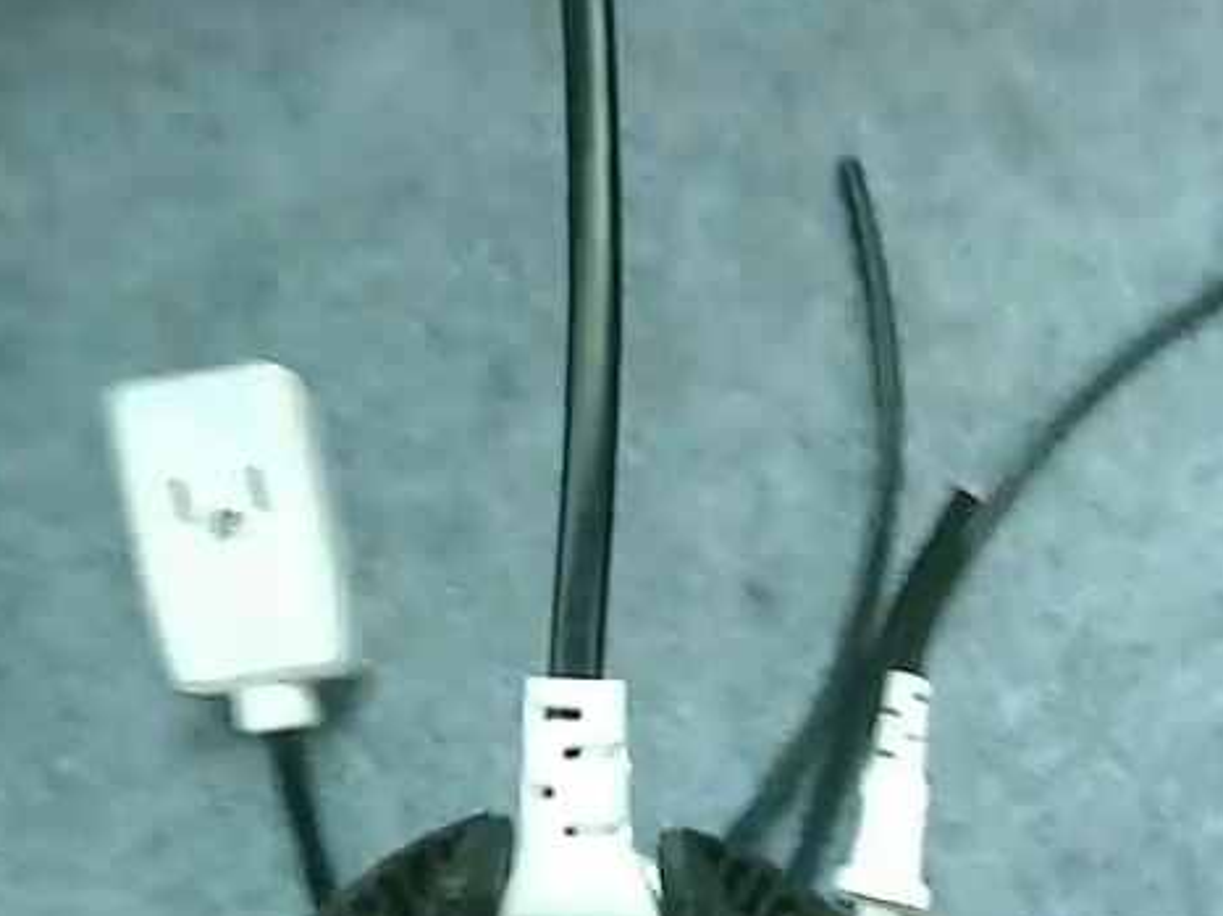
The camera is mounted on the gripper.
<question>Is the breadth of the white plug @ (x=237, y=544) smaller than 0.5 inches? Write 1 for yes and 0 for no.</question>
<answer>0</answer>
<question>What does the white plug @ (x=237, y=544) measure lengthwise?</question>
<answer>2.2 inches</answer>
